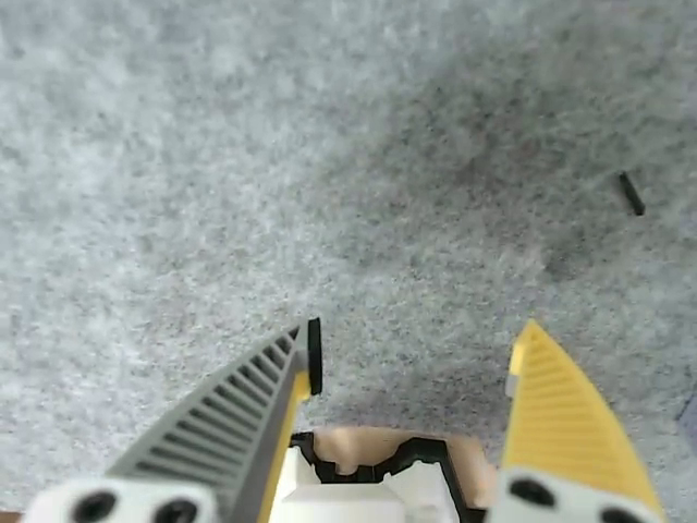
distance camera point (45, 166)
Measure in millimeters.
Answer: approximately 110 millimeters
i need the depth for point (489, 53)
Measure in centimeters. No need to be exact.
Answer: approximately 9 centimeters
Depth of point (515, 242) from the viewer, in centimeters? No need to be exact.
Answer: approximately 12 centimeters
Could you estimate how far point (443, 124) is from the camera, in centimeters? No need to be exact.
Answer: approximately 10 centimeters
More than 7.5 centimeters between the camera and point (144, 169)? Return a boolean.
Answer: true
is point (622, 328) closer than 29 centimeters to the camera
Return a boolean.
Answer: true
